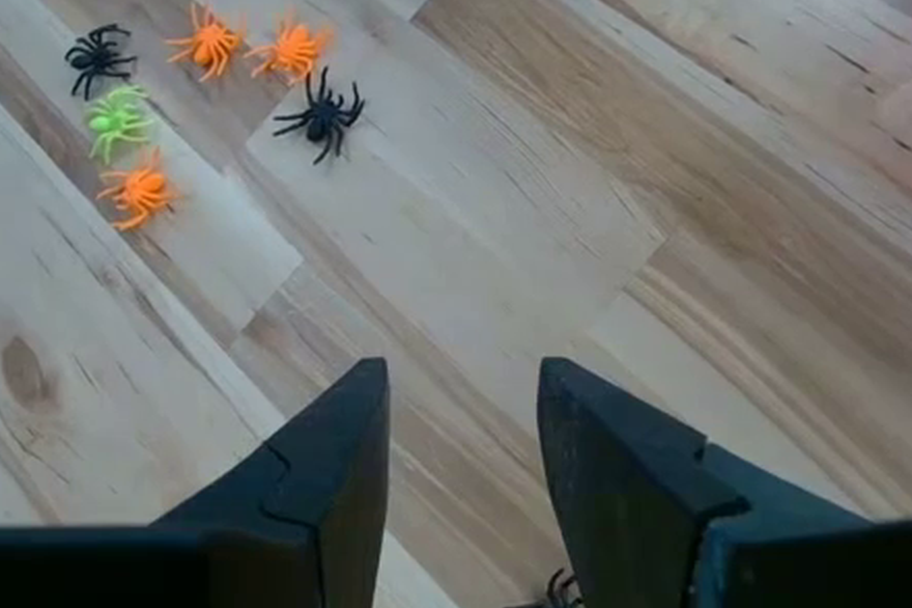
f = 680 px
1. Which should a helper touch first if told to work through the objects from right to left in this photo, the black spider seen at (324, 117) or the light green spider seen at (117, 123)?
the black spider
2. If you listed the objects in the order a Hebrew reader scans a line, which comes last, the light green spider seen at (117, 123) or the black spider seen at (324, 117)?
the light green spider
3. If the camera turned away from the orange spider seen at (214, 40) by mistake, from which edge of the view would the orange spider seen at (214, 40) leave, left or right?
left
